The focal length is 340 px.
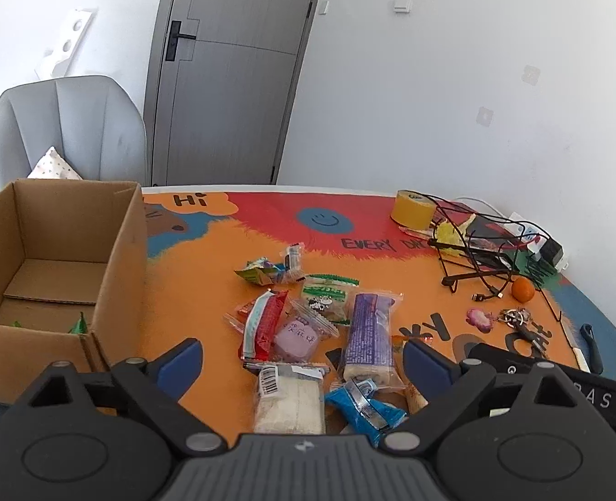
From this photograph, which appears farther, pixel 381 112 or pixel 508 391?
pixel 381 112

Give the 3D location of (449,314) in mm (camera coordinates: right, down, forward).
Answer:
(179, 80, 399)

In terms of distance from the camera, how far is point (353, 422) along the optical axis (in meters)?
0.226

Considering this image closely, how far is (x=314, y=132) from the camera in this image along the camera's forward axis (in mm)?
1710

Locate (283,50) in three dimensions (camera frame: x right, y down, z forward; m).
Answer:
(-0.139, -1.157, 1.713)

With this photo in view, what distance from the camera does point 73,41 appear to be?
44.35 inches

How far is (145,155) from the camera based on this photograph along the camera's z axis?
84.0 centimetres

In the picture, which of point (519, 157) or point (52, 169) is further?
point (519, 157)

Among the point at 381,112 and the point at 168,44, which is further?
the point at 168,44

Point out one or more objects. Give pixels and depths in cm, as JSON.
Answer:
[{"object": "cardboard box", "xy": [41, 276], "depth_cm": 27.3}]

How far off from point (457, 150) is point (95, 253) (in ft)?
3.185

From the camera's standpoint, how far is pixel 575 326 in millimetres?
447

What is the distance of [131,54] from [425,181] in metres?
1.551

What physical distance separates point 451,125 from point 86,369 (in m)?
1.075

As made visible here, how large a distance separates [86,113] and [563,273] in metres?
1.286

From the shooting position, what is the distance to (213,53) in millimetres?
1565

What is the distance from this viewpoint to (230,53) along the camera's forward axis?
1606 mm

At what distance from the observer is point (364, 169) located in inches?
53.40
